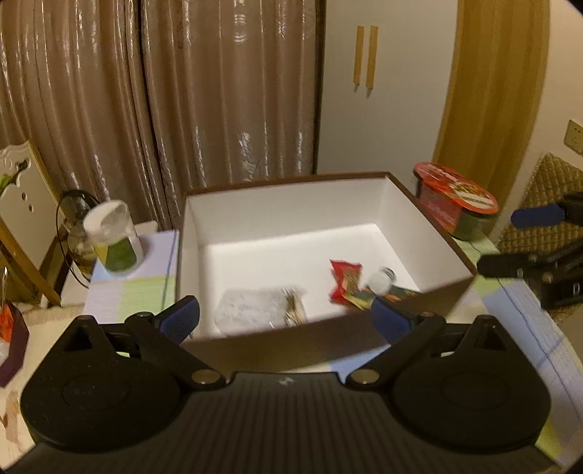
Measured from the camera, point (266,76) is 109.2 cm away.
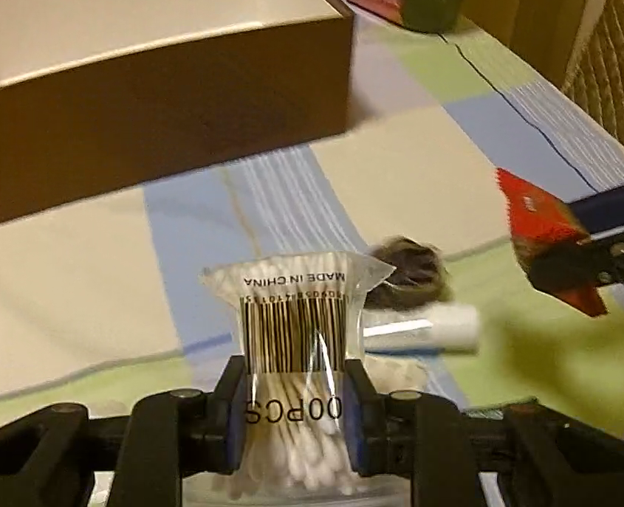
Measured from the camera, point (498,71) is 56.1 cm away.
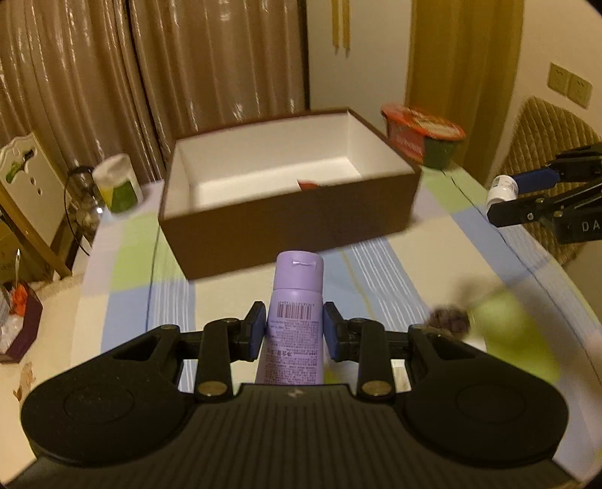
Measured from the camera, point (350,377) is 27.3 cm away.
